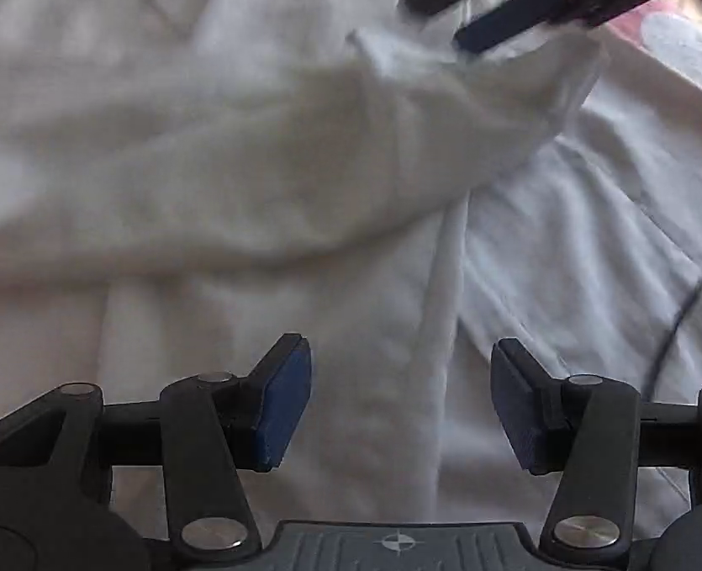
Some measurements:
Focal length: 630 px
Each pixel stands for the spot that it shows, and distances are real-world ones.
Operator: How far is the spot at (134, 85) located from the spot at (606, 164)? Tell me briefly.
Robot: Roughly 22.2 centimetres.
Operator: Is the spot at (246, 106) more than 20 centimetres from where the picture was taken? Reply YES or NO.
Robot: YES
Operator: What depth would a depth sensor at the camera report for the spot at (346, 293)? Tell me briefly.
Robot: It's about 22.0 centimetres away.
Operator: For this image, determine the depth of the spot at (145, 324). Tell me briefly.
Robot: Depth: 20.3 centimetres.
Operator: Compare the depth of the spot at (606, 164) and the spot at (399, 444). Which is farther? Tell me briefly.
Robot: The spot at (606, 164) is deeper.
